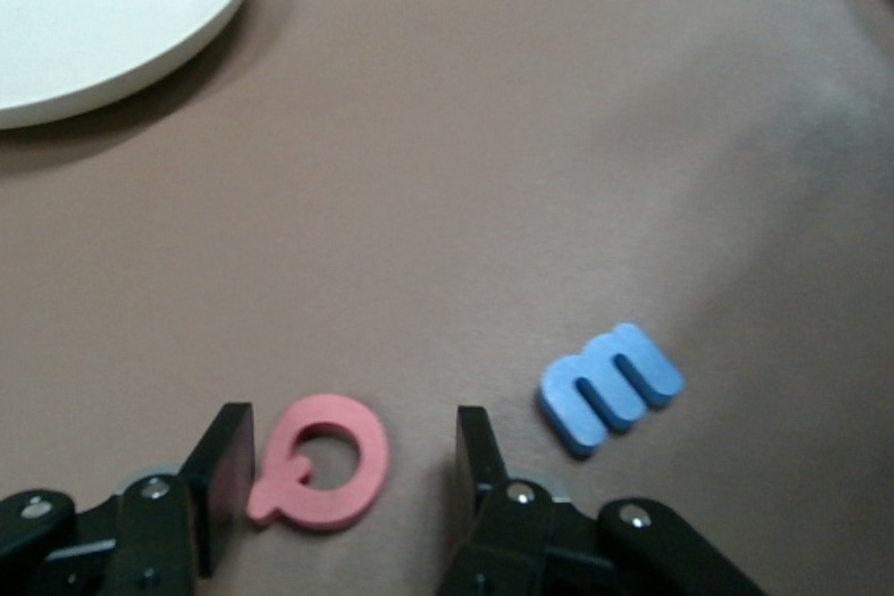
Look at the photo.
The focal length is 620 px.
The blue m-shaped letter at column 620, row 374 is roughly 2 centimetres across.
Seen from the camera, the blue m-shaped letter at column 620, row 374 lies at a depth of 17 centimetres.
